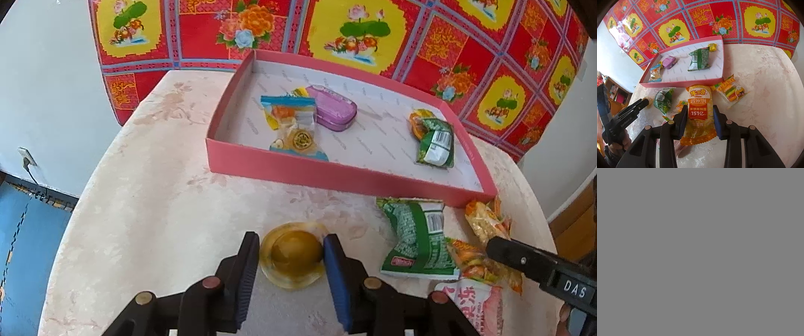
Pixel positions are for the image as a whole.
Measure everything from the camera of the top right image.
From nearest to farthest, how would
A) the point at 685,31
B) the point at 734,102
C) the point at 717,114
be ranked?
the point at 717,114 < the point at 734,102 < the point at 685,31

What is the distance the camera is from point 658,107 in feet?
0.45

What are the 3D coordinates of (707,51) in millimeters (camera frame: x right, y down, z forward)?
(15, -83, 174)

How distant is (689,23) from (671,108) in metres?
0.24

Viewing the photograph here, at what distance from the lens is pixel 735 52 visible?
0.19 metres

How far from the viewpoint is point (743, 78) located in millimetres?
148

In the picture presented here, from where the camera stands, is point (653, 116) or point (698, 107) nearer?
point (698, 107)

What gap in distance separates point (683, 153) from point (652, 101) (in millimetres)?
160

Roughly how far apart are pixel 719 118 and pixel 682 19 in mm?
267

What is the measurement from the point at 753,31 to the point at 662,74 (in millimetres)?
329

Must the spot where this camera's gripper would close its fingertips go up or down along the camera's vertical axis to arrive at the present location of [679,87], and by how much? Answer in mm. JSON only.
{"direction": "up", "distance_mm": 35}

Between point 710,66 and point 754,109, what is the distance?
140mm

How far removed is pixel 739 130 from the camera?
0.06m

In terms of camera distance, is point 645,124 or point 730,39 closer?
point 645,124

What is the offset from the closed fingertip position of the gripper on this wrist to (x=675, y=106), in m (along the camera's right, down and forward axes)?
(-0.058, 0.007, 0.036)

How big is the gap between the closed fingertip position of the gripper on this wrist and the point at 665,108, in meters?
0.07

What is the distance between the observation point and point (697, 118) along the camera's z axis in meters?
0.10

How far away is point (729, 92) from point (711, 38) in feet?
0.63

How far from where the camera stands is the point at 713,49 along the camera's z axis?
20.6 cm

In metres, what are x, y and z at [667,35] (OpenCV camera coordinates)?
(-0.122, -0.186, 0.225)

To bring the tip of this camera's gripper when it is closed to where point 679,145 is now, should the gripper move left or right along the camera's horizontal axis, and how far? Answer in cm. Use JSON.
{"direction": "left", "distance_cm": 3.3}

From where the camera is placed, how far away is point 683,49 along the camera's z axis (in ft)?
0.90

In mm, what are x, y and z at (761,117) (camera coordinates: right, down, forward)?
(104, 52, 99)

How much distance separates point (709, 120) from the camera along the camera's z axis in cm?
9.6

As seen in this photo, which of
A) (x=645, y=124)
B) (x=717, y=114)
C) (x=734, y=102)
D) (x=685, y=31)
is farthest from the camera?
(x=685, y=31)

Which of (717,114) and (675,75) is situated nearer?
(717,114)

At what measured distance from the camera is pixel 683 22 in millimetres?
183
